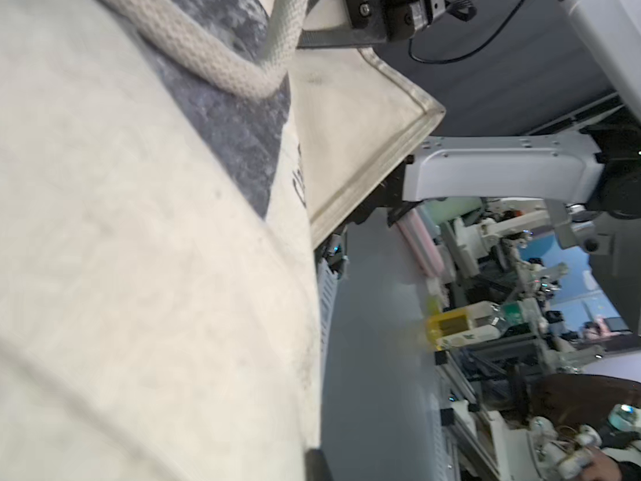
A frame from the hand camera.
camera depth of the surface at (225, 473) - 4.8 cm
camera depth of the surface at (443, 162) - 44.0 cm
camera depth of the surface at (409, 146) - 27.7 cm
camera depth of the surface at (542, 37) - 66.2 cm
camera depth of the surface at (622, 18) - 32.1 cm
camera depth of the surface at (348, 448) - 44.1 cm
